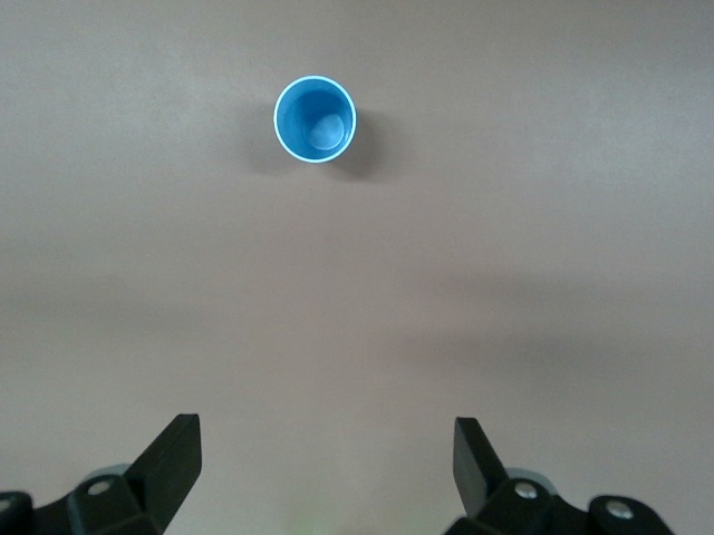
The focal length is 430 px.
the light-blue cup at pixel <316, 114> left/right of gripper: left
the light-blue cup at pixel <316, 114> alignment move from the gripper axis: left by 0.036 meters, then up by 0.199 meters
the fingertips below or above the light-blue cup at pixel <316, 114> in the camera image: below
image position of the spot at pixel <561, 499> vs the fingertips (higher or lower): lower
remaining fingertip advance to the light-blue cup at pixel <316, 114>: 0.362 meters
